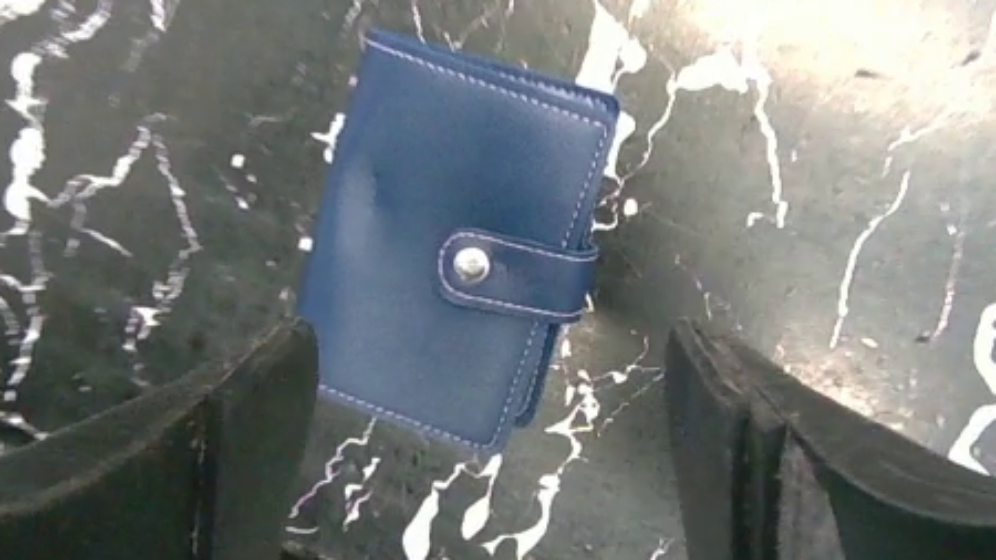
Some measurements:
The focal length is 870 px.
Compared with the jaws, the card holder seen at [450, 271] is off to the left.
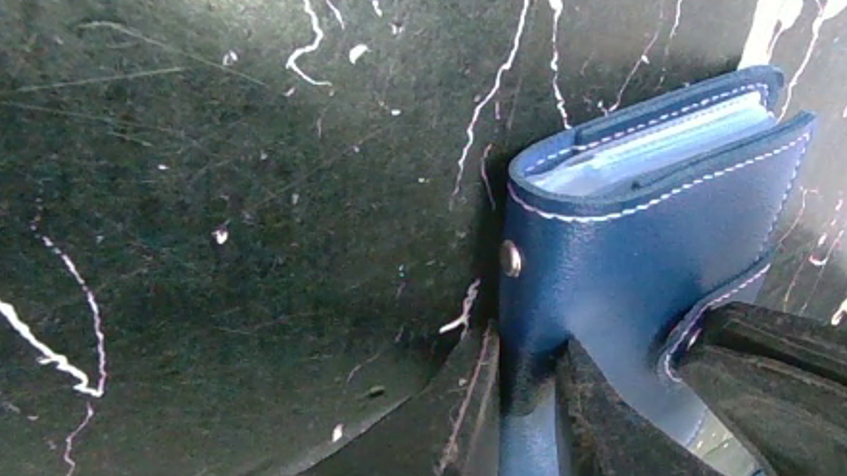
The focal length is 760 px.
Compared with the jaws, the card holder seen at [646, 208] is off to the right.
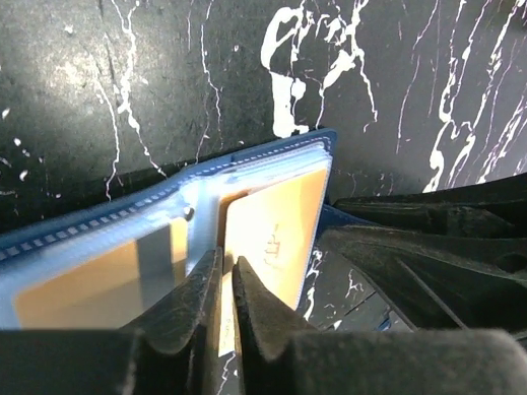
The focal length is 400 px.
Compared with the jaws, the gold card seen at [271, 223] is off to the right.
